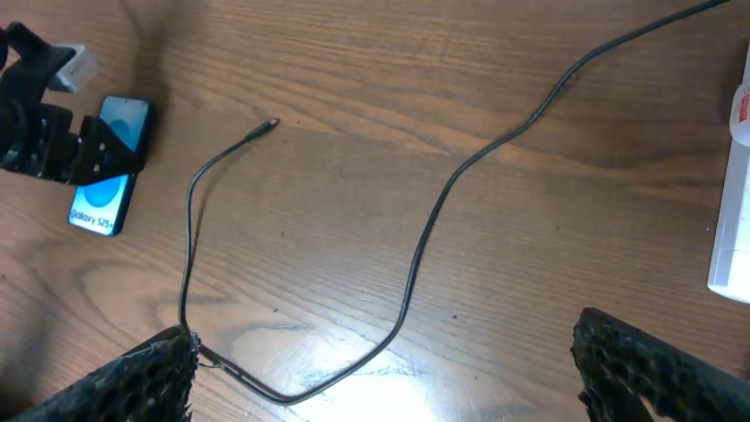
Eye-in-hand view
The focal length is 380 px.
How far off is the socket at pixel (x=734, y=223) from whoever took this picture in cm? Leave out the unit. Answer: 25.6
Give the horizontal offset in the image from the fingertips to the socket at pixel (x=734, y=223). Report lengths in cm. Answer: 24.5 to the right
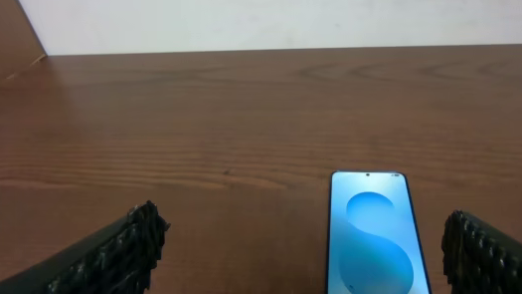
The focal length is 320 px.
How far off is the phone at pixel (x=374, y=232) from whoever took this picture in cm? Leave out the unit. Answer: 26.9
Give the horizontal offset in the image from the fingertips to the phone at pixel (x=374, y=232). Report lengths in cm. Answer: 6.0 to the right
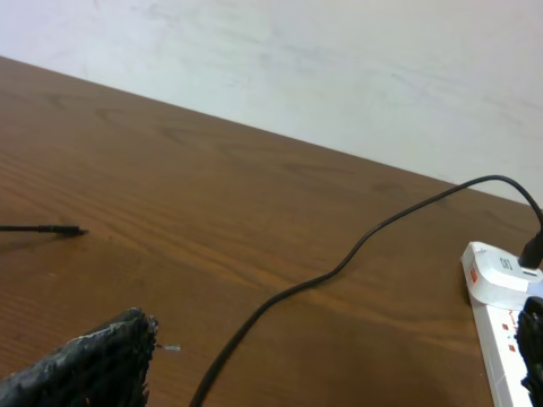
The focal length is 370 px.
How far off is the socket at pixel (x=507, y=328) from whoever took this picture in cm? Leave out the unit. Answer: 31.0
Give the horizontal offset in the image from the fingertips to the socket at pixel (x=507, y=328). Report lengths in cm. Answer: 15.4 to the right
